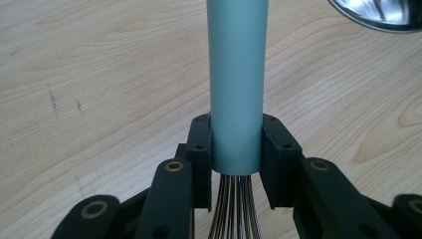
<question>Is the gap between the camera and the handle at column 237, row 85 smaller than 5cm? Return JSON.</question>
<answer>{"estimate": false}</answer>
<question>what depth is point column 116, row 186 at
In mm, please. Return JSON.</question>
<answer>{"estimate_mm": 176}</answer>
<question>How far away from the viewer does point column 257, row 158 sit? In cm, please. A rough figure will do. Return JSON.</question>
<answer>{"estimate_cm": 9}</answer>
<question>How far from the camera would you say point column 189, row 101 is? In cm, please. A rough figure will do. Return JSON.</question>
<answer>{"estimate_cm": 20}</answer>
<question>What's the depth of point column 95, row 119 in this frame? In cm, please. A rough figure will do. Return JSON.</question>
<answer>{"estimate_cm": 20}</answer>
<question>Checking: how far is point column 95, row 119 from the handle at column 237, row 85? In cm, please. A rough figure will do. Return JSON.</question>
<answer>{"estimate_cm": 16}</answer>
